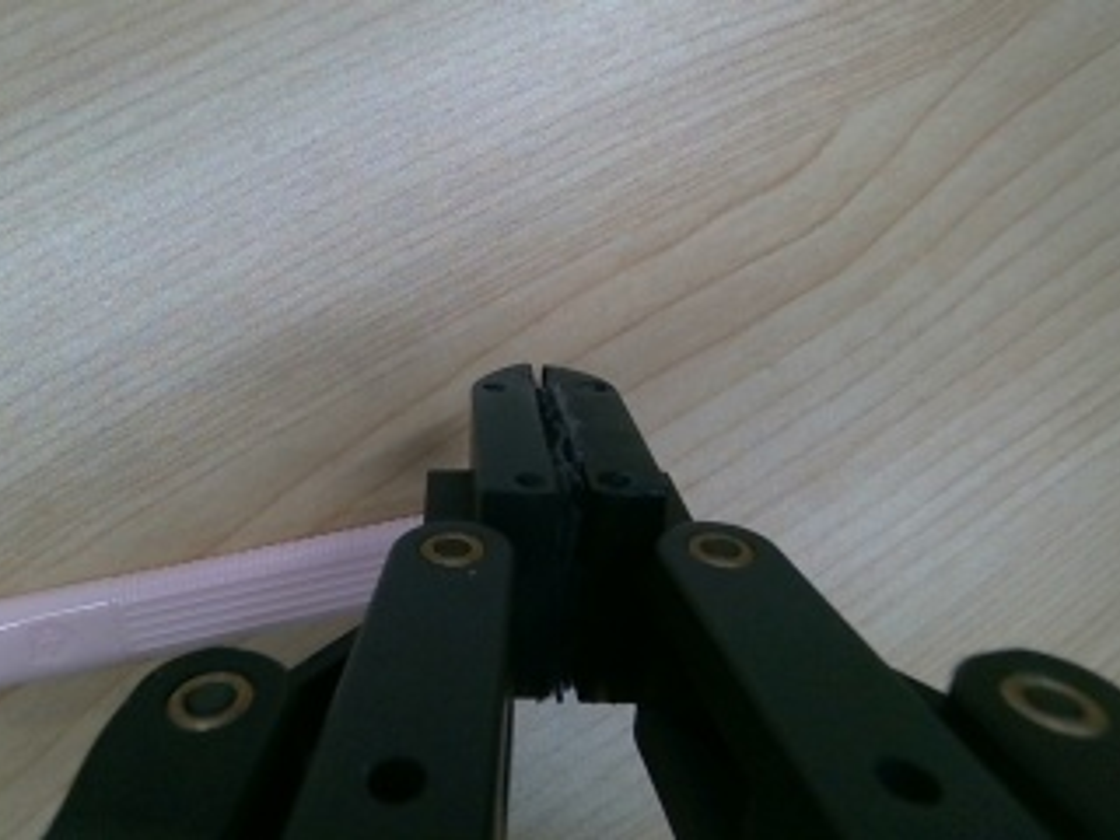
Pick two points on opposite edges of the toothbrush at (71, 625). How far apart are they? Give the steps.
True size ≈ 1.2 cm
Opposite edges: (64, 590), (80, 669)
Size in pixels = √((80 - 64)² + (669 - 590)²) = 81 px
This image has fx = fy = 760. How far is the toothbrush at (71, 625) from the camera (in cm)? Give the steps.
Distance = focal length × true size / size in pixels = 760 × 1.2 / 81 = 11.3 cm
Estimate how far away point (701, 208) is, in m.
0.126
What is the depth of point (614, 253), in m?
0.124
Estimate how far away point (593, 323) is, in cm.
12.4
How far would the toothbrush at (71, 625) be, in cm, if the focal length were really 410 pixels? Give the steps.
Distance = focal length × true size / size in pixels = 410 × 1.2 / 81 = 6.1 cm
